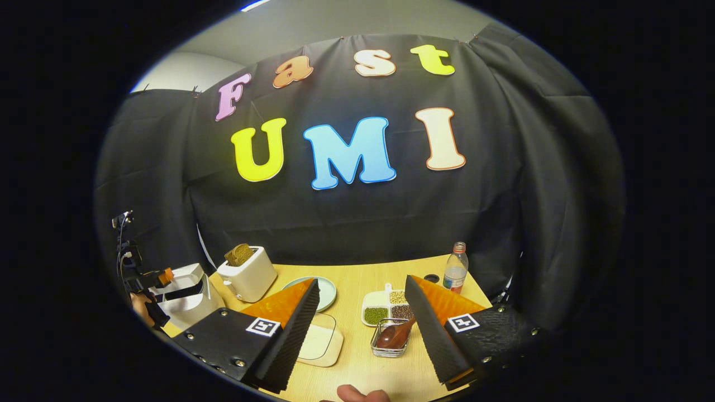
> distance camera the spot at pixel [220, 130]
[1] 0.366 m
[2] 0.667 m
[2] 0.667 m
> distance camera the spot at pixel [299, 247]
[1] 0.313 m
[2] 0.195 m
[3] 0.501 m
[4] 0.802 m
[4] 0.802 m
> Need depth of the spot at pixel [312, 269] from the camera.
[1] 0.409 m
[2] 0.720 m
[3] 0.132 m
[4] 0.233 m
[2] 0.720 m
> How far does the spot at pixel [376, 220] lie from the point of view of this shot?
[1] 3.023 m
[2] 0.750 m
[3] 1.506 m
[2] 0.750 m
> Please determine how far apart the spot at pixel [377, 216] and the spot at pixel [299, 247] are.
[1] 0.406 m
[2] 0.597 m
[1] 0.406 m
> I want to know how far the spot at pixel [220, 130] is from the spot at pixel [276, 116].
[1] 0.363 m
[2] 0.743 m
[1] 0.363 m
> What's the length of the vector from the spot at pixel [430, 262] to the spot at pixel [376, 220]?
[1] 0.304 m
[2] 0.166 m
[1] 0.304 m
